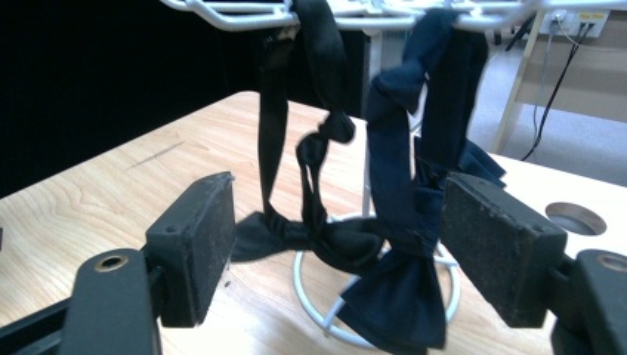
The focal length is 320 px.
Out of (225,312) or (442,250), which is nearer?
(225,312)

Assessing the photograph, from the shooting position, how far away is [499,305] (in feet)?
0.256

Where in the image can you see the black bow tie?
(318, 222)

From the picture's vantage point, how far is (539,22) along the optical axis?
1.105m

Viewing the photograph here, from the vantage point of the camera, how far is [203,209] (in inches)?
3.15

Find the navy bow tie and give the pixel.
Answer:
(404,289)

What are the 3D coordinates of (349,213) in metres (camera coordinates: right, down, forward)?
(0.039, 0.037, 0.331)

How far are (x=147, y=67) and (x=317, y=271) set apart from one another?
1.046 metres

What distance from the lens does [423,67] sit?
0.413 ft

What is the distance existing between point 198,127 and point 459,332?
44.2 centimetres

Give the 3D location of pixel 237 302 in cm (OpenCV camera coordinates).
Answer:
(-6.0, 9.9, 25.5)

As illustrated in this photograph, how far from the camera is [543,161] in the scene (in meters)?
1.463

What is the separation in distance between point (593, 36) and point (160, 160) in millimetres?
1346

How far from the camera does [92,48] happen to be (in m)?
0.895

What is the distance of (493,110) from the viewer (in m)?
1.930

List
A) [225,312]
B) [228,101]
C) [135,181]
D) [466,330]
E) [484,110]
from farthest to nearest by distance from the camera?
[484,110], [228,101], [135,181], [225,312], [466,330]

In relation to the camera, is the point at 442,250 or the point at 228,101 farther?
the point at 228,101

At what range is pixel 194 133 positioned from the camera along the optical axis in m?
0.493

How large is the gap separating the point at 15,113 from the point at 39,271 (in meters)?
0.744
